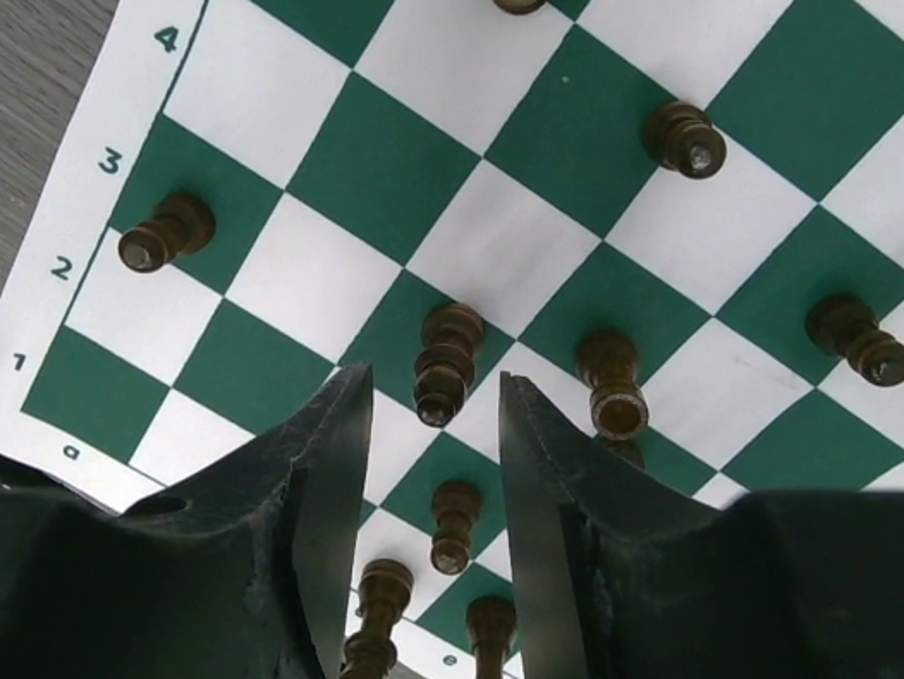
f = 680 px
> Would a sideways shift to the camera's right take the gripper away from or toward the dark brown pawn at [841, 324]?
toward
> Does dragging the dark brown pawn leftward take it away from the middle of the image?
no
